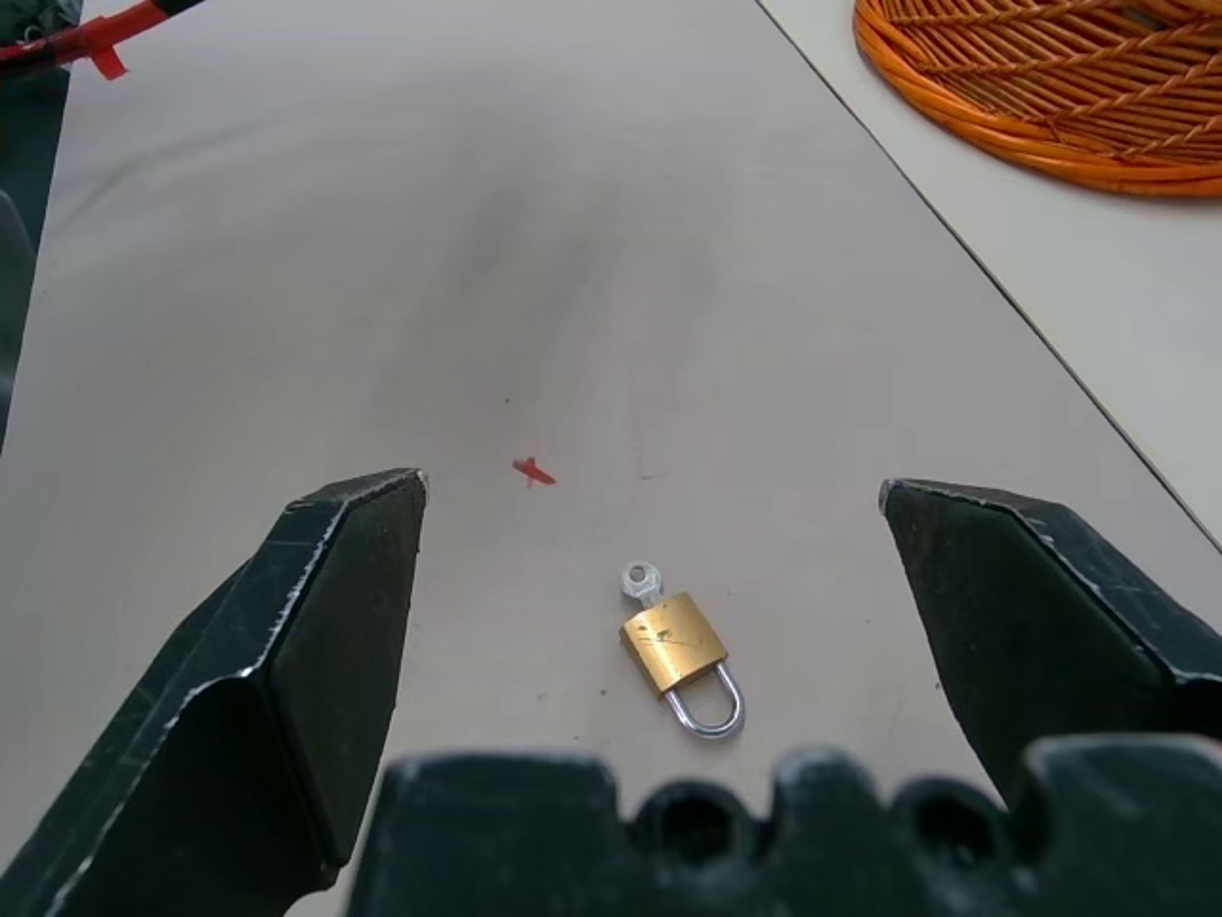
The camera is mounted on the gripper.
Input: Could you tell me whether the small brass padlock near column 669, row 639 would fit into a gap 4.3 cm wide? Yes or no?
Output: Yes.
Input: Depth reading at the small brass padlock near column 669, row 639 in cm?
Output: About 21.1 cm.
